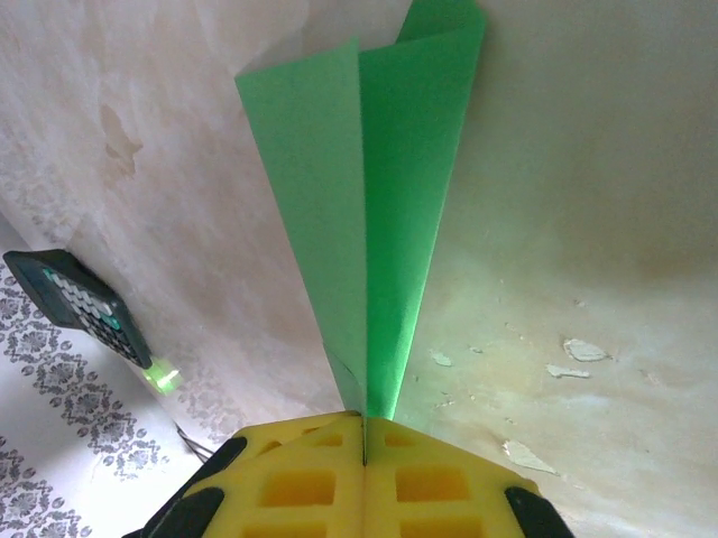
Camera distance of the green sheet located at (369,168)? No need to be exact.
Around 9 cm.
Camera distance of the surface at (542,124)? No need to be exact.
Around 8 cm.
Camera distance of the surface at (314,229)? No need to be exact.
Around 12 cm.
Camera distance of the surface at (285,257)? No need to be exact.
Around 17 cm.
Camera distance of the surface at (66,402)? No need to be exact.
Around 64 cm.
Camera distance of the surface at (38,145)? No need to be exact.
Around 30 cm.
